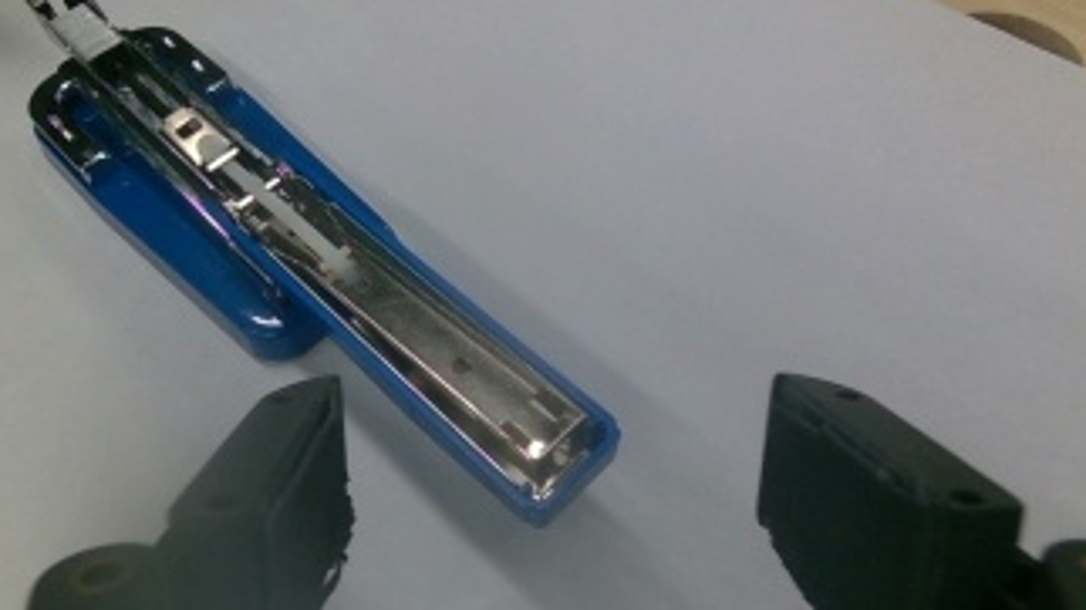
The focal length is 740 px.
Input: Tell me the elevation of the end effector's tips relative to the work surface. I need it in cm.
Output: 5.7
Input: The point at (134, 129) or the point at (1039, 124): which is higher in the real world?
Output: point at (134, 129)
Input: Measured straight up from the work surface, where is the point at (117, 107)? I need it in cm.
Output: 2.7
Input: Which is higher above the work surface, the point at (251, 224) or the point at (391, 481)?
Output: point at (251, 224)
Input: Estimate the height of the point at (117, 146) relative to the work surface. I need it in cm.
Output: 1.8
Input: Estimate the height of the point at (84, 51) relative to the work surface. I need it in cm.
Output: 3.4
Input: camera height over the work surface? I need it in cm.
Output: 15.9
